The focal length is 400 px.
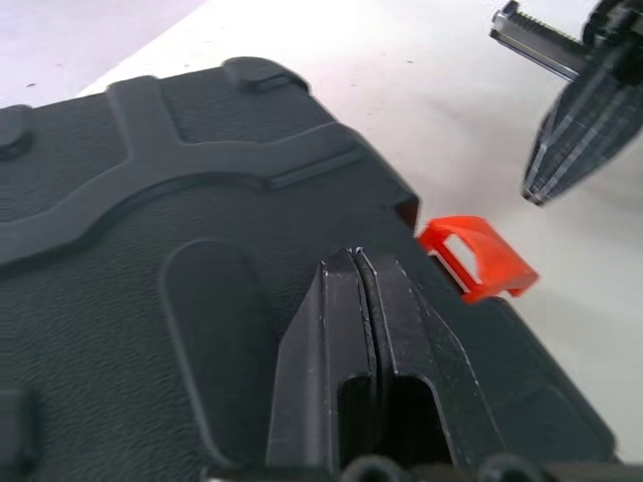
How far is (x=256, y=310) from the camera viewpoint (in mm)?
93

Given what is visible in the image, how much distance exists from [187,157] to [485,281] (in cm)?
9.8

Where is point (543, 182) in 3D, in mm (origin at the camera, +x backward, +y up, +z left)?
(-139, 22, -77)

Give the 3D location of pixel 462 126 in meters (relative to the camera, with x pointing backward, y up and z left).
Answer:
(-0.232, 0.069, -0.082)

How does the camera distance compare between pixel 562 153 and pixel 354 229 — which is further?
pixel 562 153

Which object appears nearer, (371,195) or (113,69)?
(371,195)

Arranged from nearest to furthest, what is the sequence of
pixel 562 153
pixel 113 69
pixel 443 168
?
pixel 562 153 → pixel 443 168 → pixel 113 69

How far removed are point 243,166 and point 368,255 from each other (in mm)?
57

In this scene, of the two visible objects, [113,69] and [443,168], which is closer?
[443,168]

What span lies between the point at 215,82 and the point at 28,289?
10.3cm

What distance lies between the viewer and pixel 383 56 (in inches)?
11.04

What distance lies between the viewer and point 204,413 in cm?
7.9

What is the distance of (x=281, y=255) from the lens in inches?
4.19

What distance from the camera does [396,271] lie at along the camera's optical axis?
0.266 feet

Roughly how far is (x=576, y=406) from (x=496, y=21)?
0.175 metres

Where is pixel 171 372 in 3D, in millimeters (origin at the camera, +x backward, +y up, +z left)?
(-83, -27, 32)

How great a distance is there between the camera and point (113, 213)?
0.110 meters

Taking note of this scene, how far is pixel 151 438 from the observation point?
76 millimetres

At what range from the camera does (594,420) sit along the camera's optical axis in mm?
92

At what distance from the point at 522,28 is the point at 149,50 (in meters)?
0.237

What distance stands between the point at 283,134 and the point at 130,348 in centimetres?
8.6

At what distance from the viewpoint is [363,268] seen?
0.273 ft

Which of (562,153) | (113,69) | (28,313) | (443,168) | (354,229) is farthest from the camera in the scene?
(113,69)
